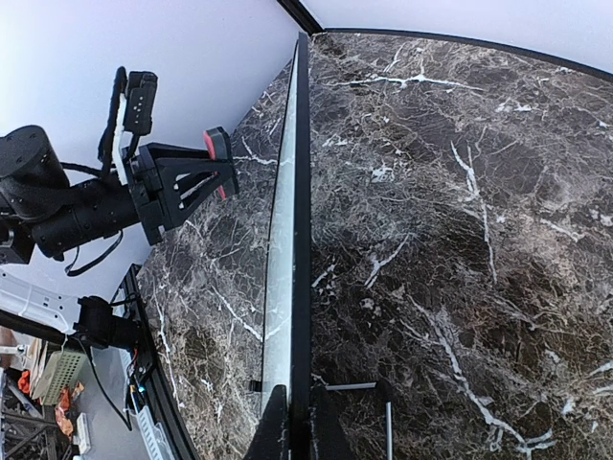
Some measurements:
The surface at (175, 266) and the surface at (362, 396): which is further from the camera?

the surface at (175, 266)

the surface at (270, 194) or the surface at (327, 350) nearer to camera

the surface at (327, 350)

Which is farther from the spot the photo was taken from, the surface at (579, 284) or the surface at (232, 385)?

the surface at (232, 385)

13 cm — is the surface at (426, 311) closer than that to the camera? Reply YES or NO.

NO

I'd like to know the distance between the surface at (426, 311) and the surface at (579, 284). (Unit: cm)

14.8 cm

